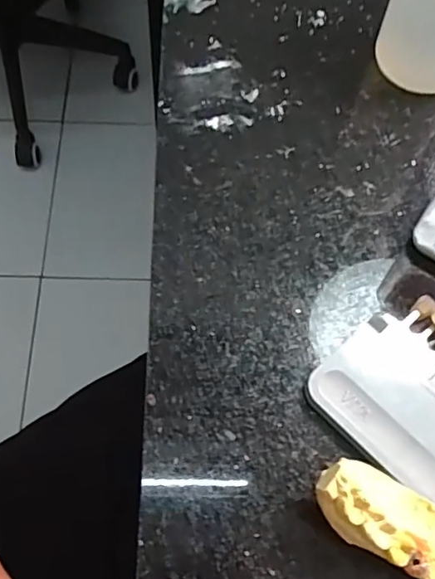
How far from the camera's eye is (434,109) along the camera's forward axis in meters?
0.282

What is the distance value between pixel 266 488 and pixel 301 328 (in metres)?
0.065

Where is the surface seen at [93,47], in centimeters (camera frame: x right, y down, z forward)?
(-27.2, -51.5, 129.8)

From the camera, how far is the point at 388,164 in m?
0.265

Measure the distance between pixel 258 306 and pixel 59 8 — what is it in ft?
4.368

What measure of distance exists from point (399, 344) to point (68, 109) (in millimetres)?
1235

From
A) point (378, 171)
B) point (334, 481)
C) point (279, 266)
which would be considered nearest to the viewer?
point (334, 481)

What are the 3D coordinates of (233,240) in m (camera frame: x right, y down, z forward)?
(0.007, -0.019, 0.241)

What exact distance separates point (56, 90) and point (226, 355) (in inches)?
48.33

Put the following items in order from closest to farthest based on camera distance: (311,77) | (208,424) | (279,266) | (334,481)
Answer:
1. (334,481)
2. (208,424)
3. (279,266)
4. (311,77)

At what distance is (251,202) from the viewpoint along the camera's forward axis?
24.9 cm

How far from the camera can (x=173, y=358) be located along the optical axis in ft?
0.697

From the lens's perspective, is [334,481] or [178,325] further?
[178,325]

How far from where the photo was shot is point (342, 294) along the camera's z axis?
0.230 metres

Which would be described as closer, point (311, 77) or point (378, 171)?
point (378, 171)

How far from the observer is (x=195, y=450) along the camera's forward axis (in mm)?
195

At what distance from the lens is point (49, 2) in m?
1.320

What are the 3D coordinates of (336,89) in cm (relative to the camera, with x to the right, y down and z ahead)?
(5.7, -9.3, 28.5)

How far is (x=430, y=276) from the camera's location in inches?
9.34

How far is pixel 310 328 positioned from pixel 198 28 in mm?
172

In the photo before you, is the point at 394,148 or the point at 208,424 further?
the point at 394,148

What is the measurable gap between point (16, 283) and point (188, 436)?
100.4cm

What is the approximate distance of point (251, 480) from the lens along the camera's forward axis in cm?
19.0
